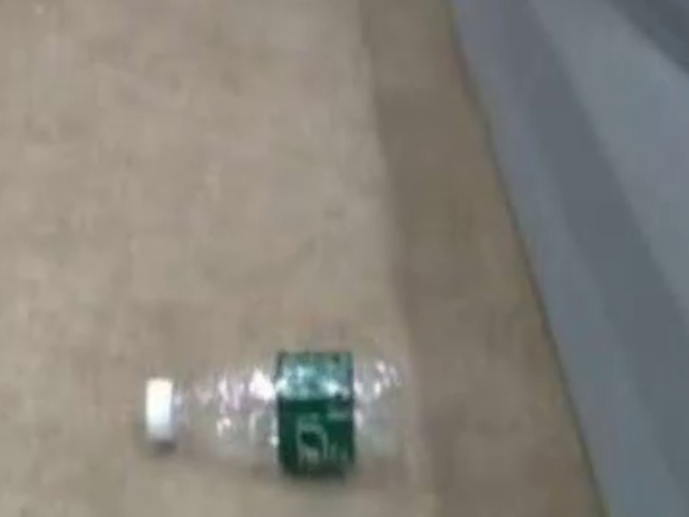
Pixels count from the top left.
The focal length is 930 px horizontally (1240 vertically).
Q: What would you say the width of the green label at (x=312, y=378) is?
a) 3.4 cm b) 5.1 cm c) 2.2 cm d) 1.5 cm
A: b
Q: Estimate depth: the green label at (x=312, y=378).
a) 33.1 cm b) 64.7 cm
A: b
